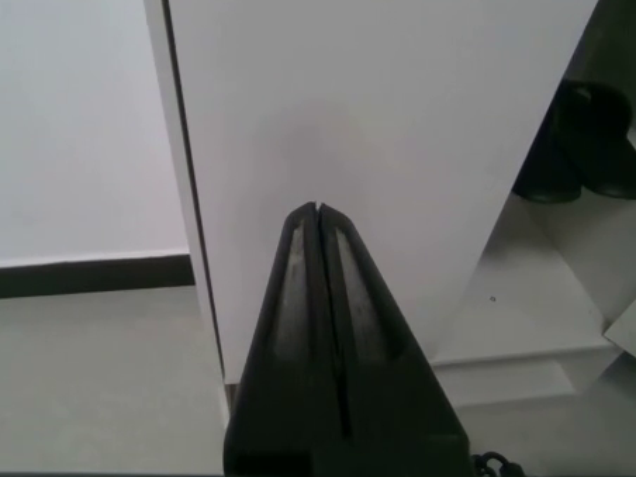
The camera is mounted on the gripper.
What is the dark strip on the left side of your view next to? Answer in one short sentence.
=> The dark strip runs along the bottom of the pale wall, next to the floor.
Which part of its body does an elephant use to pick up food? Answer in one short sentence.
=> An elephant uses its trunk to pick up food.
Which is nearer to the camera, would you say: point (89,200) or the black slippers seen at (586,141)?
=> The black slippers seen at (586,141).
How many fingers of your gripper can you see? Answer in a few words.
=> Two gripper fingers.
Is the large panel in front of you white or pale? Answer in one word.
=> Yes
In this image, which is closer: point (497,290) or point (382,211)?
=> Point (382,211).
